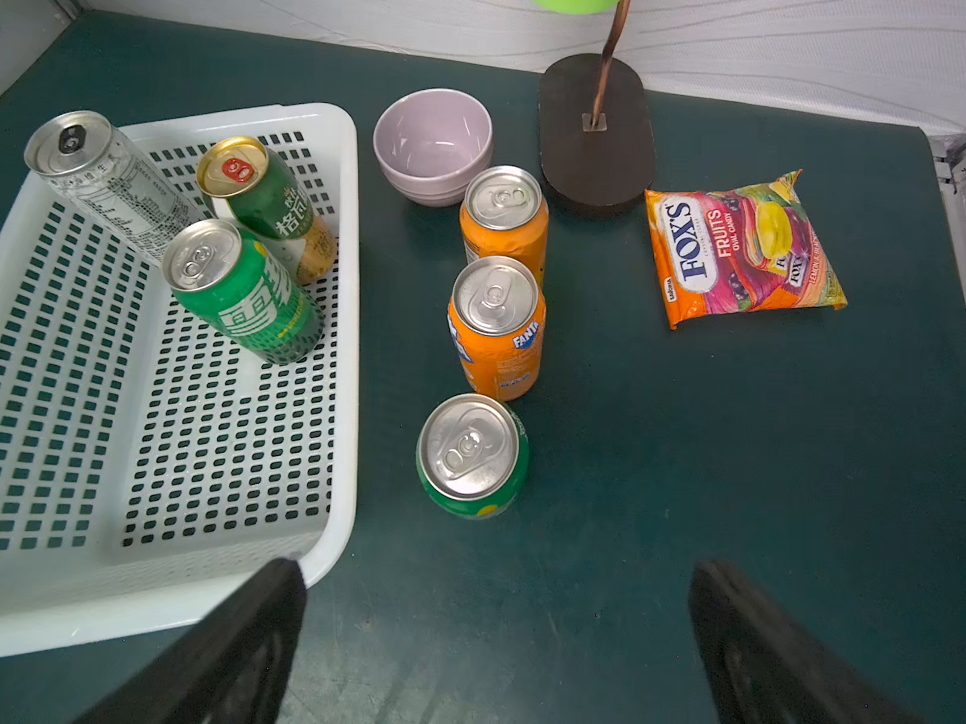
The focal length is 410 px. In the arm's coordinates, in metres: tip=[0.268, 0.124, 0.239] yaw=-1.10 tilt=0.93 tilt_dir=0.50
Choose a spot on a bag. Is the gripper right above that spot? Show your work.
Bag: pixel (743, 244)
Spot straight below the gripper: (498, 579)
Gap right in the image ~ 0.230 m
Gap up in the image ~ 0.261 m
Image right, in the arm's axes = (cos(yaw), sin(yaw)) = (cos(-1.10), sin(-1.10)) = (0.454, -0.891)
Image up, in the arm's axes = (-sin(yaw), cos(yaw)) = (0.891, 0.454)
Move = gap right * image right + gap up * image up = 0.230 * (0.454, -0.891) + 0.261 * (0.891, 0.454) = (0.337, -0.086) m
Target = tip + move = (0.268, 0.124) + (0.337, -0.086) = (0.605, 0.038) m
Length of the move = sqrt(0.337**2 + (-0.086)**2) = 0.348 m
Lined up (within 0.02 m)? 0.348 >= 0.02, so no
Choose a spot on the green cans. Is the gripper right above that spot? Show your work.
Green cans: pixel (249, 300)
Spot straight below the gripper: (498, 579)
Gap right in the image ~ -0.176 m
Gap up in the image ~ 0.165 m
Image right, in the arm's axes = (cos(yaw), sin(yaw)) = (cos(-1.10), sin(-1.10)) = (0.454, -0.891)
Image up, in the arm's axes = (-sin(yaw), cos(yaw)) = (0.891, 0.454)
Move = gap right * image right + gap up * image up = -0.176 * (0.454, -0.891) + 0.165 * (0.891, 0.454) = (0.067, 0.232) m
Target = tip + move = (0.268, 0.124) + (0.067, 0.232) = (0.335, 0.356) m
Length of the move = sqrt(0.067**2 + 0.232**2) = 0.241 m
Lined up (within 0.02 m)? 0.241 >= 0.02, so no
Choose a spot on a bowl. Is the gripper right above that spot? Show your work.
Bowl: pixel (430, 145)
Spot straight below the gripper: (498, 579)
Gap right in the image ~ -0.073 m
Gap up in the image ~ 0.399 m
Image right, in the arm's axes = (cos(yaw), sin(yaw)) = (cos(-1.10), sin(-1.10)) = (0.454, -0.891)
Image up, in the arm's axes = (-sin(yaw), cos(yaw)) = (0.891, 0.454)
Move = gap right * image right + gap up * image up = -0.073 * (0.454, -0.891) + 0.399 * (0.891, 0.454) = (0.322, 0.246) m
Target = tip + move = (0.268, 0.124) + (0.322, 0.246) = (0.590, 0.370) m
Length of the move = sqrt(0.322**2 + 0.246**2) = 0.405 m
Lined up (within 0.02 m)? 0.405 >= 0.02, so no
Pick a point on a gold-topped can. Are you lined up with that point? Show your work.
Gold-topped can: pixel (275, 214)
Spot straight below the gripper: (498, 579)
Gap right in the image ~ -0.177 m
Gap up in the image ~ 0.241 m
Image right, in the arm's axes = (cos(yaw), sin(yaw)) = (cos(-1.10), sin(-1.10)) = (0.454, -0.891)
Image up, in the arm's axes = (-sin(yaw), cos(yaw)) = (0.891, 0.454)
Move = gap right * image right + gap up * image up = -0.177 * (0.454, -0.891) + 0.241 * (0.891, 0.454) = (0.134, 0.267) m
Target = tip + move = (0.268, 0.124) + (0.134, 0.267) = (0.402, 0.391) m
Length of the move = sqrt(0.134**2 + 0.267**2) = 0.299 m
Lined up (within 0.02 m)? 0.299 >= 0.02, so no
